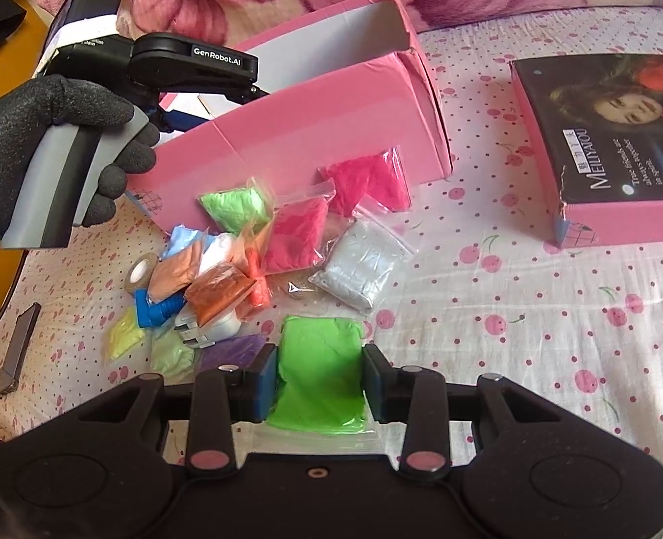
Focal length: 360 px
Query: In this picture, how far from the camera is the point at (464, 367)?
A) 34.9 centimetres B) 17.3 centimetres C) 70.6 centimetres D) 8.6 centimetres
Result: B) 17.3 centimetres
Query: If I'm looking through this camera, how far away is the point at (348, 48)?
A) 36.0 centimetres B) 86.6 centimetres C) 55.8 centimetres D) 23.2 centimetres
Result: A) 36.0 centimetres
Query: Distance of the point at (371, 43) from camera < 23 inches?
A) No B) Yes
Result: B) Yes
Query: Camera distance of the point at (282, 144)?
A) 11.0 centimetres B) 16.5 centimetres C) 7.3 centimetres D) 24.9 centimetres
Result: D) 24.9 centimetres
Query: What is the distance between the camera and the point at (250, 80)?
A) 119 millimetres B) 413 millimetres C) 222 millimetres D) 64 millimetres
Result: C) 222 millimetres
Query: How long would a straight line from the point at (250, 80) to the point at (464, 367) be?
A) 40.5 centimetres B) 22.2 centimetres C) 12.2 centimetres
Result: B) 22.2 centimetres
